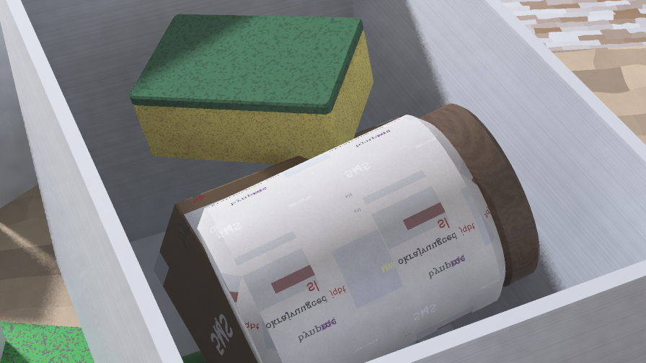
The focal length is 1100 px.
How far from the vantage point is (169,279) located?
51.4cm

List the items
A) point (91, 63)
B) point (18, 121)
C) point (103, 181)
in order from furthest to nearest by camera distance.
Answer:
point (18, 121)
point (103, 181)
point (91, 63)

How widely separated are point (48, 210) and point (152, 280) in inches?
3.16

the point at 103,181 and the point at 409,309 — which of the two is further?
the point at 103,181

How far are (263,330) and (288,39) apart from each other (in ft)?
0.61

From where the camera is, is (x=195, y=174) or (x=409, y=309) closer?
(x=409, y=309)

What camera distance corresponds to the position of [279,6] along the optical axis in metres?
0.61

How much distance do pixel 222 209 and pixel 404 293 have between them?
2.88 inches

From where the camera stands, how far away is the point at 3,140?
0.68 m

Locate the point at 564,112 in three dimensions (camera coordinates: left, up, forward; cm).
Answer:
(-10.0, 2.8, 45.3)

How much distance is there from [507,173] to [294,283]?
0.286 feet

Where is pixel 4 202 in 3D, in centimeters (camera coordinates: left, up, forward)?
(20.4, -1.3, 70.2)

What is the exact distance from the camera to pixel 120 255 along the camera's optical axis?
37.3 centimetres

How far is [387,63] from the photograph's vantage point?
23.95 inches

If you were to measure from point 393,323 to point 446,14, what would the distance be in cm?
18.9

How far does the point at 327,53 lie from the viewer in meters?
0.51

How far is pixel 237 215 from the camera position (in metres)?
0.40

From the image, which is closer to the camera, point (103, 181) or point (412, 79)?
point (412, 79)

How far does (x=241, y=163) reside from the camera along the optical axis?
26.51 inches

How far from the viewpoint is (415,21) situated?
22.04 inches

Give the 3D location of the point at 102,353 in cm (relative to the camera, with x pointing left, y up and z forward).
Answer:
(11.0, -8.6, 54.8)

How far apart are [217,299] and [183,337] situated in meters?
0.16

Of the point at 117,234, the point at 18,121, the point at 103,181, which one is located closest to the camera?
the point at 117,234
